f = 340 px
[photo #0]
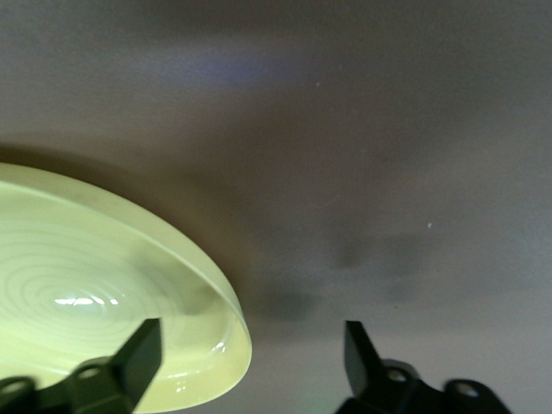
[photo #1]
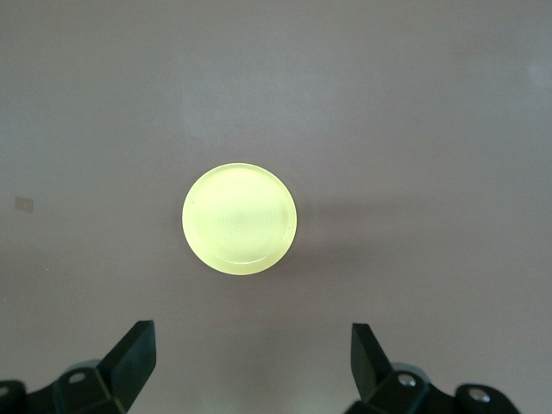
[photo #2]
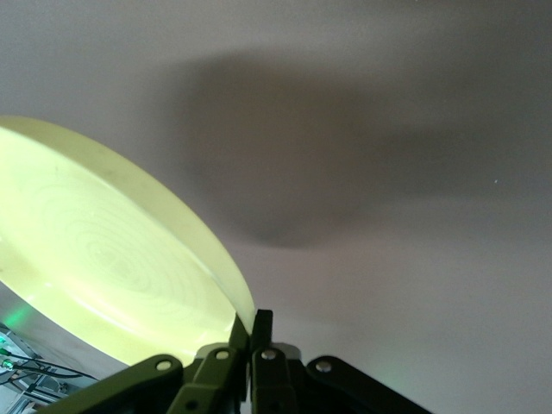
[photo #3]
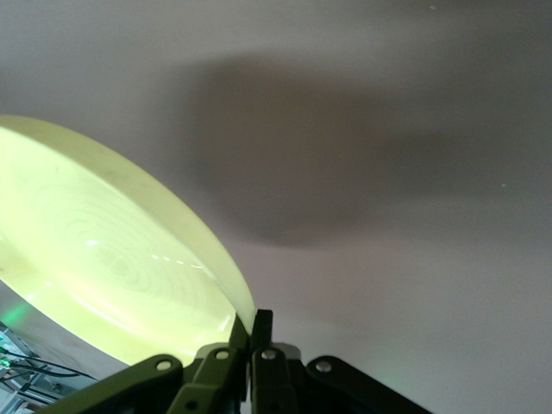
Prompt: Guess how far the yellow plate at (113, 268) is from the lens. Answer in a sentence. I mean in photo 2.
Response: The yellow plate at (113, 268) is at a depth of 188 millimetres.

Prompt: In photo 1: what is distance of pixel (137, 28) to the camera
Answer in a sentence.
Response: The camera is separated from pixel (137, 28) by 508 millimetres.

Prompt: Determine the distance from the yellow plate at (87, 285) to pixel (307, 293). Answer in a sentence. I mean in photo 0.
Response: As the crow flies, the yellow plate at (87, 285) to pixel (307, 293) is 101 millimetres.

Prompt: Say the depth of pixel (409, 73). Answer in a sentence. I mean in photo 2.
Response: Looking through the camera, pixel (409, 73) is about 210 millimetres away.

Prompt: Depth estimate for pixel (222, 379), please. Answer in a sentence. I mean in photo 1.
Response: From the look of it, pixel (222, 379) is 609 millimetres from the camera.

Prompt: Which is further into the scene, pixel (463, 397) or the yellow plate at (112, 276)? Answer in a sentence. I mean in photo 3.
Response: Out of pixel (463, 397) and the yellow plate at (112, 276), the one further from the camera is pixel (463, 397).

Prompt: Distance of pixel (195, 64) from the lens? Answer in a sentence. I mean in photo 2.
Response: The camera depth at pixel (195, 64) is 254 millimetres.

